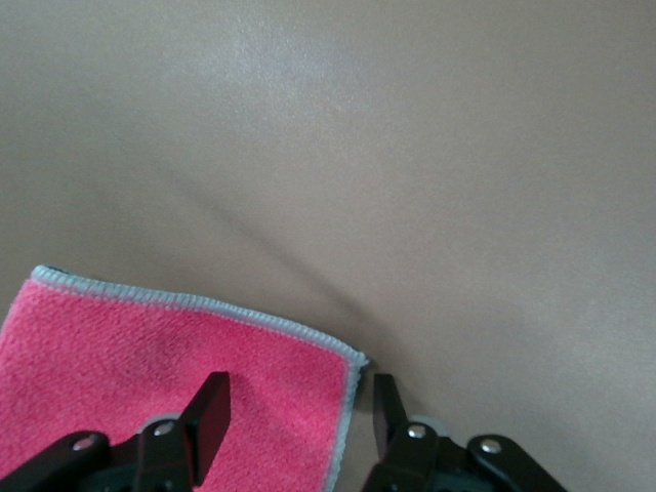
### From this vantage point, how far off is the spot at (601, 257)?
15.0 centimeters.

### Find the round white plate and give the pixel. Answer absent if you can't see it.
absent

### Work out how far the spot at (235, 121) is from the towel seen at (175, 378). Answer absent if you can't see it.
10.4 centimeters.

### Would you say the spot at (32, 216) sits under 9 centimeters away from the camera?
No.

